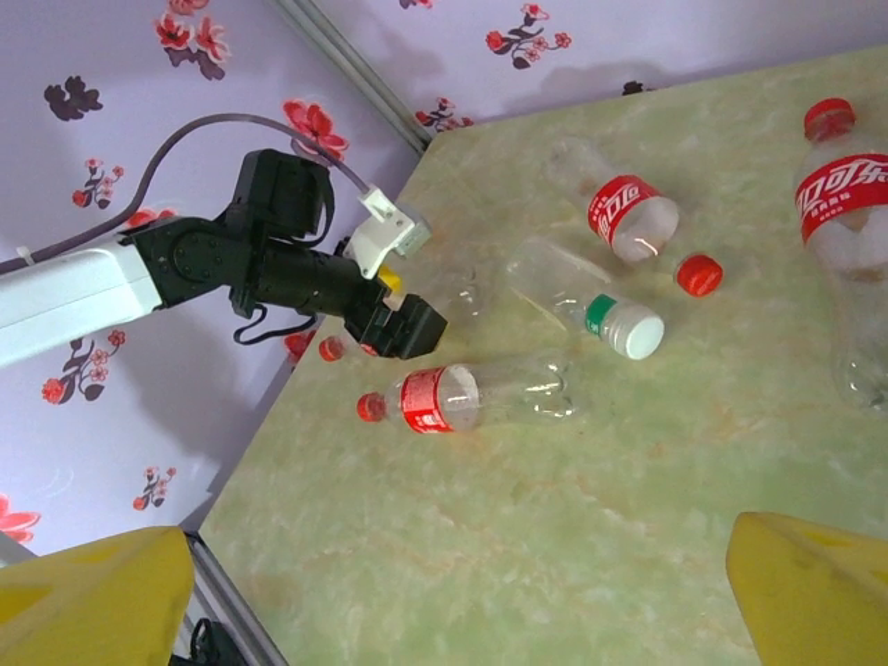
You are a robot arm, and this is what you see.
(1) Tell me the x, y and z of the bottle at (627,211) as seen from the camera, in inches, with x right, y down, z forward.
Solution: (5.9, -4.0, 17.7)
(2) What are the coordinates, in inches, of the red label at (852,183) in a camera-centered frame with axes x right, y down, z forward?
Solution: (10.0, -3.7, 13.2)
